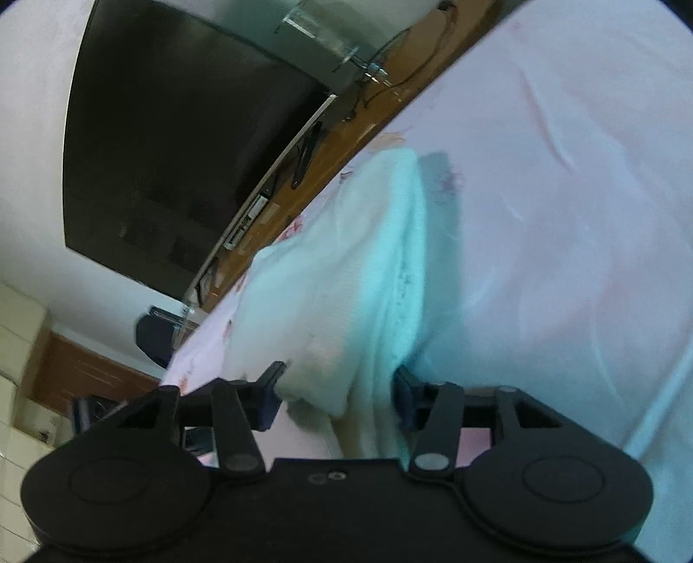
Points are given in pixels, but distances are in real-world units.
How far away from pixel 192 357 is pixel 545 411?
64.3cm

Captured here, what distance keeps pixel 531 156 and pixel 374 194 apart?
0.087m

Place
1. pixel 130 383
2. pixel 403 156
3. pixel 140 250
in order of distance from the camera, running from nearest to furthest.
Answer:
pixel 403 156 → pixel 140 250 → pixel 130 383

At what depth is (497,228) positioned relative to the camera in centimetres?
13.7

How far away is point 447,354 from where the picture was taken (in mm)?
135

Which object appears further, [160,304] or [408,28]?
[160,304]

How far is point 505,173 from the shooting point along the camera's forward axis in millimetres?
142

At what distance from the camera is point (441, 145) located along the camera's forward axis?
198mm

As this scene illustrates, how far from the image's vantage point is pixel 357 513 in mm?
45

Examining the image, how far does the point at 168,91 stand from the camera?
608 millimetres

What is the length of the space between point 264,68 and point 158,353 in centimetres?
234.1

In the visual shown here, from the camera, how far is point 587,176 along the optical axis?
3.98 inches

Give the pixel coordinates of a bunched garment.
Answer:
(346, 277)

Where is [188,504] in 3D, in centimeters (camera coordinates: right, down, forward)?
(-2.6, 3.5, 4.2)

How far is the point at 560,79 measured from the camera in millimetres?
122

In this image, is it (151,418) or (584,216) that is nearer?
(151,418)

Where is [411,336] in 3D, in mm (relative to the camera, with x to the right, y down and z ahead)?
(31, 17, 136)

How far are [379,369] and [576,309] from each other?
0.080 meters
